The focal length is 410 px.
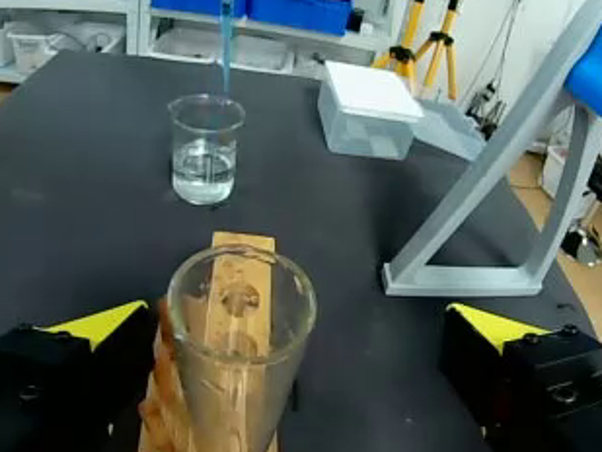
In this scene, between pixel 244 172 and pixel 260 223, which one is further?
pixel 244 172

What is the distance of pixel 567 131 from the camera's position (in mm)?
2273

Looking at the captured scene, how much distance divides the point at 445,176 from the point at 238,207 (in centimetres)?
25.8

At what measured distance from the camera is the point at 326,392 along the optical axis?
10.26 inches

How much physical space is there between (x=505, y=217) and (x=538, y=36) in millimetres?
2412

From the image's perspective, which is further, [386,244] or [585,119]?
[386,244]

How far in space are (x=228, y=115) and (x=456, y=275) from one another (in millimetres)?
244

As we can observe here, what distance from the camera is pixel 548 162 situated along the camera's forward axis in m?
1.960

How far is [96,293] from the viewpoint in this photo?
0.278 meters

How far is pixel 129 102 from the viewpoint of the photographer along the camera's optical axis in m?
0.478

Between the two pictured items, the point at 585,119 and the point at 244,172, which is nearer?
the point at 585,119

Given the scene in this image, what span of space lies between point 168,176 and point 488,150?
0.291 m

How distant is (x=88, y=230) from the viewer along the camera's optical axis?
31.8 cm

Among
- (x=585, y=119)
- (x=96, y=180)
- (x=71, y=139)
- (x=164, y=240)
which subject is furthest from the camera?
(x=71, y=139)

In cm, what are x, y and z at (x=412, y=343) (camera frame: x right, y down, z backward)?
(8.4, 9.2, -30.1)

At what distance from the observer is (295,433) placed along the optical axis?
235 mm

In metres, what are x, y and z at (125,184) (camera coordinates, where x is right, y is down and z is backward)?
(-0.168, -0.036, -0.369)

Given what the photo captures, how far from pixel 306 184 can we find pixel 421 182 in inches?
5.55

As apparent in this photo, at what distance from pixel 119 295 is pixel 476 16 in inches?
96.89

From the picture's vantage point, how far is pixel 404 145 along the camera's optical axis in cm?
47.5

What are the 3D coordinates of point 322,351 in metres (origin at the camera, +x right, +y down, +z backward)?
(0.015, 0.090, -0.285)

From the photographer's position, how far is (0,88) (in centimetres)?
175.8

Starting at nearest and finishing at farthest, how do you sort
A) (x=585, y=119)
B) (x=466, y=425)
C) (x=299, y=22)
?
(x=585, y=119) → (x=466, y=425) → (x=299, y=22)
